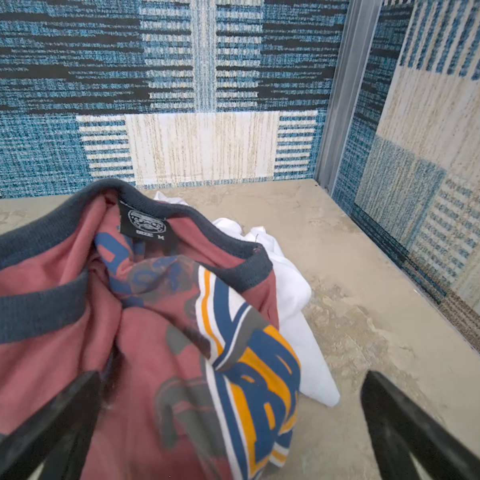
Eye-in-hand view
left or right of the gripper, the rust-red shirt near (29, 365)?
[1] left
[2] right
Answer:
1
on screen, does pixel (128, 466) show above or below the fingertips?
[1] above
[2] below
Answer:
2
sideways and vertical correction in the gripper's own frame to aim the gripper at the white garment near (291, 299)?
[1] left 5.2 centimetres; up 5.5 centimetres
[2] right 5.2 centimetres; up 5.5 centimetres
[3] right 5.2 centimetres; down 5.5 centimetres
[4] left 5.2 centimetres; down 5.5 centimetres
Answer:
3
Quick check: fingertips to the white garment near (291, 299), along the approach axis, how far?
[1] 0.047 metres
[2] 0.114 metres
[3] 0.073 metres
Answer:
2
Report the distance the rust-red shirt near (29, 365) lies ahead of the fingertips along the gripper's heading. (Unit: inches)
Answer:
0.3 inches
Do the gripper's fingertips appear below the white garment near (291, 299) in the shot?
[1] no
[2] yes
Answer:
2
